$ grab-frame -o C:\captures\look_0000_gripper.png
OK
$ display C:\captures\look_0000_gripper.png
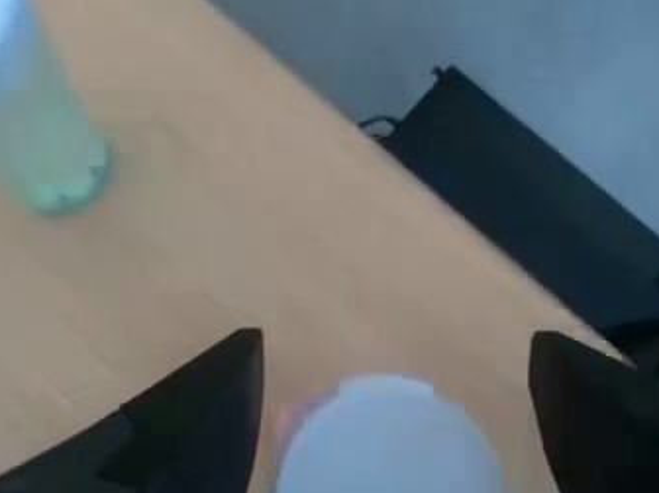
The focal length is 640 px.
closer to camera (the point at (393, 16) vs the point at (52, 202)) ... The point at (52, 202)
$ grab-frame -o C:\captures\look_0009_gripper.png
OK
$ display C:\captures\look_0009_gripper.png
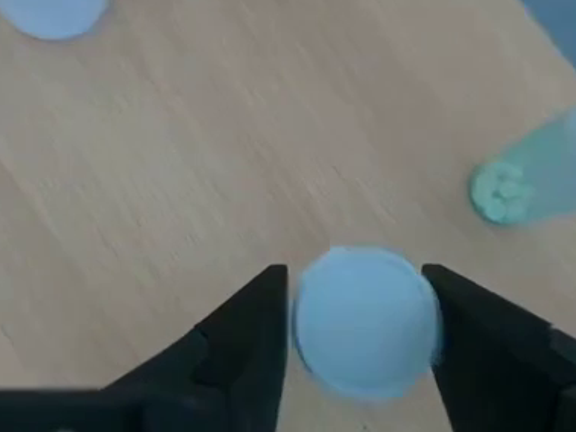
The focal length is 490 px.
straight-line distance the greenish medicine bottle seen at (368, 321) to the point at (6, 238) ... 11 centimetres
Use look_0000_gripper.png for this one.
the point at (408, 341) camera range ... 14 centimetres
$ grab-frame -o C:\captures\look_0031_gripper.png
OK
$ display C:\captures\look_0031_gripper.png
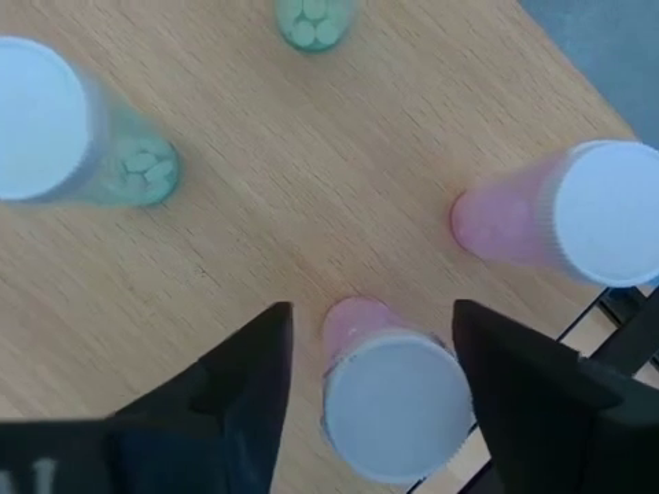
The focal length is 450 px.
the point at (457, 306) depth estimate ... 11 centimetres
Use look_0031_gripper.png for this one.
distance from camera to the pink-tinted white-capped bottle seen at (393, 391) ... 7 centimetres
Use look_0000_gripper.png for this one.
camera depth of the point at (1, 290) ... 13 centimetres
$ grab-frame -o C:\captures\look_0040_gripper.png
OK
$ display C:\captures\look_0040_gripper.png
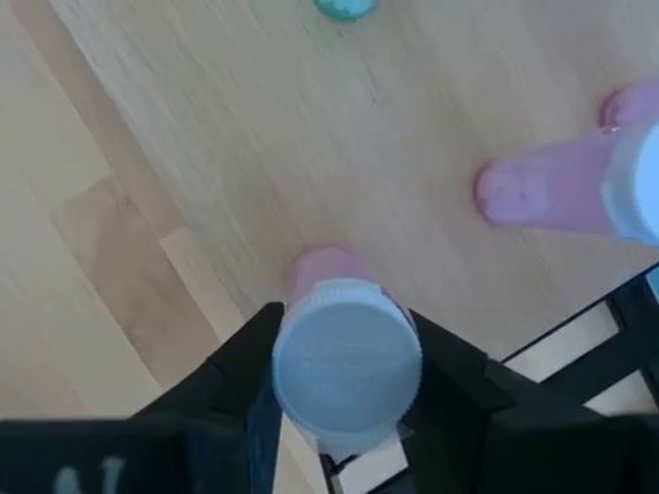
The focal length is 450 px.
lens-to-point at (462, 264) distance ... 15 centimetres
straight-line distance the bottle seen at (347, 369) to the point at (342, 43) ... 10 centimetres
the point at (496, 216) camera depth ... 14 centimetres
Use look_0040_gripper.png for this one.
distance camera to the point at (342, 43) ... 13 centimetres
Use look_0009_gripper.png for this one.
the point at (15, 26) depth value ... 16 centimetres
